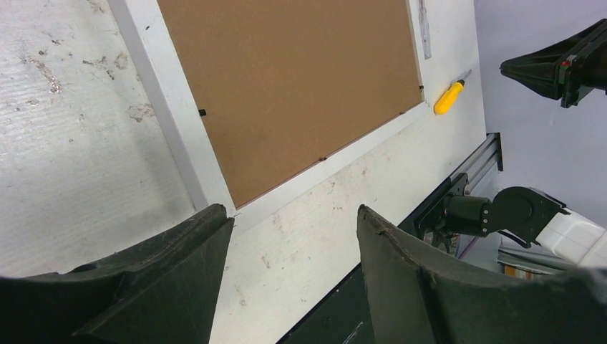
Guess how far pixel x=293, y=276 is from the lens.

29.5 cm

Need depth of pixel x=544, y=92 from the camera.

42.7 cm

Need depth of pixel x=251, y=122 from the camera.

23.2 cm

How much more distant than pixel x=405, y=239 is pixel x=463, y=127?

46.6 cm

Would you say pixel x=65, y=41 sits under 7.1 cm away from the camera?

no

